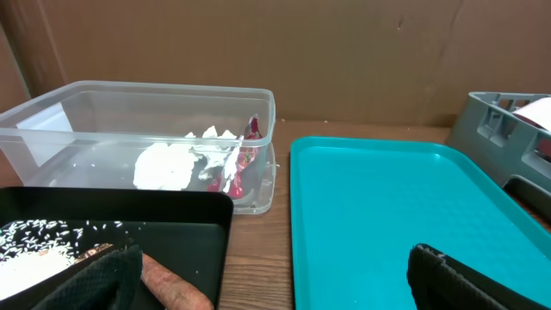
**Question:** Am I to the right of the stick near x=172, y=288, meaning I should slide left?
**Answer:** yes

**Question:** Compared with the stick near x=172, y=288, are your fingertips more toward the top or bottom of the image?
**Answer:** top

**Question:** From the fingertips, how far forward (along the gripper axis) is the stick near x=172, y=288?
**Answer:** about 3 inches

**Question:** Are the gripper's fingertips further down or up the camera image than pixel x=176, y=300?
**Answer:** up

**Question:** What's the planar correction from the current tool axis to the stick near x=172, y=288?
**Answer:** 3 inches left and 5 inches down

